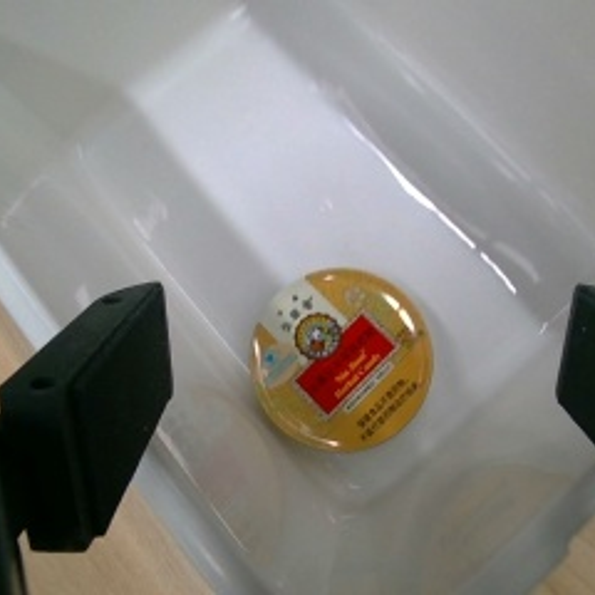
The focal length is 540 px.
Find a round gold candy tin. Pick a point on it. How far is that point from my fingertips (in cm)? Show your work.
Where the fingertips would meet: pixel (364, 328), depth: about 11.2 cm
Round gold candy tin: pixel (343, 340), depth: about 21.2 cm
Ahead = object depth - fingertip depth = 21.2 - 11.2 = 10.0 cm
Right of the fingertips: about 0.0 cm
Down from the fingertips: about 1.1 cm
Straight-line distance = sqrt(ahead^2 + right^2 + down^2) = sqrt(10.0^2 + 0.0^2 + 1.1^2) = 10.1 cm
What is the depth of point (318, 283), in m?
0.217
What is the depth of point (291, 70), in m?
0.259
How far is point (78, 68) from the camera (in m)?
0.227
